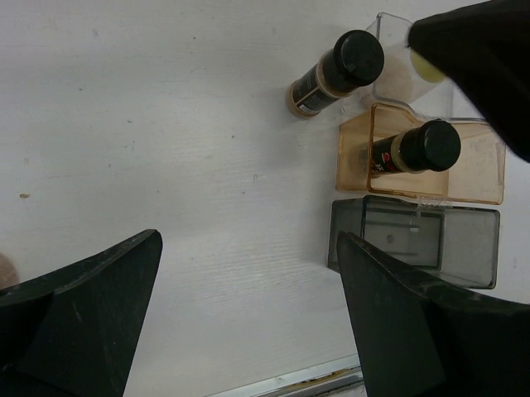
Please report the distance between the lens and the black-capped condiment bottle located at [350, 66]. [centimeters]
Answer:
I'd estimate 23.3 cm.
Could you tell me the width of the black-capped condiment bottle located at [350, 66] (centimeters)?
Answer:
I'd put it at 3.6 cm.
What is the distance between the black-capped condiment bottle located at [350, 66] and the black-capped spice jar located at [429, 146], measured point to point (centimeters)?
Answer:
Close to 8.7 cm.
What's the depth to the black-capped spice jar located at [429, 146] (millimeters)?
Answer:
About 249 mm from the camera.
